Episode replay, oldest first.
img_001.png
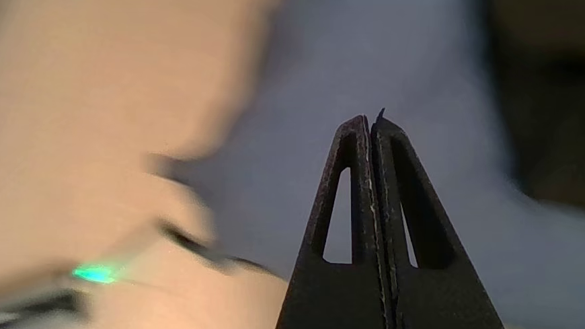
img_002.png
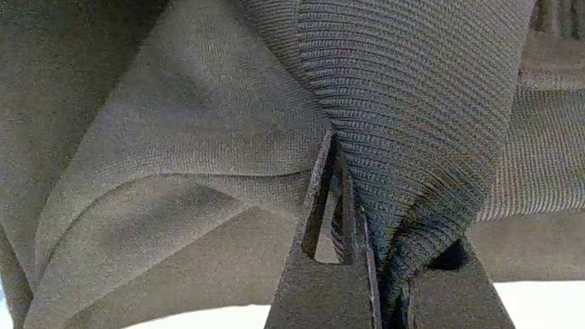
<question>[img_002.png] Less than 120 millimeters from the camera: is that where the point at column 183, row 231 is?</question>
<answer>No</answer>
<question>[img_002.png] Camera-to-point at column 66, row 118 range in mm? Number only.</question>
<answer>172</answer>
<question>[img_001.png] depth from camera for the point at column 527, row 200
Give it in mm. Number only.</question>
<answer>410</answer>
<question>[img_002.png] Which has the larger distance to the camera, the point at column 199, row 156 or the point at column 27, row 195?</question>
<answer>point at column 27, row 195</answer>
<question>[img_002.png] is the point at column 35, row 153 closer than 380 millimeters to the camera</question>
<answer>Yes</answer>
